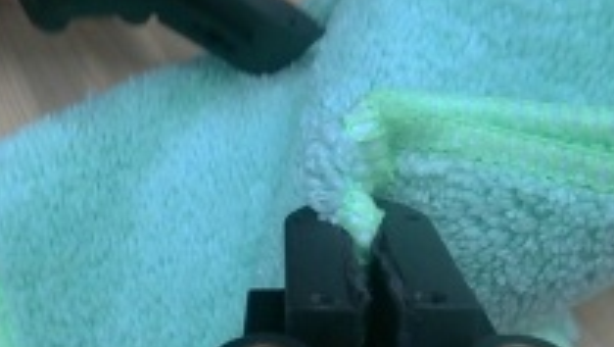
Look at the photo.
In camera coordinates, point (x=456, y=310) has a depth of 3 inches.
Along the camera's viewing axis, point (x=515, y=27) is 5 inches out.
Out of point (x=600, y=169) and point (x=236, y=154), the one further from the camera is point (x=236, y=154).
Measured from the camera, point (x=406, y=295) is 3 inches away.
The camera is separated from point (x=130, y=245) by 7 inches.
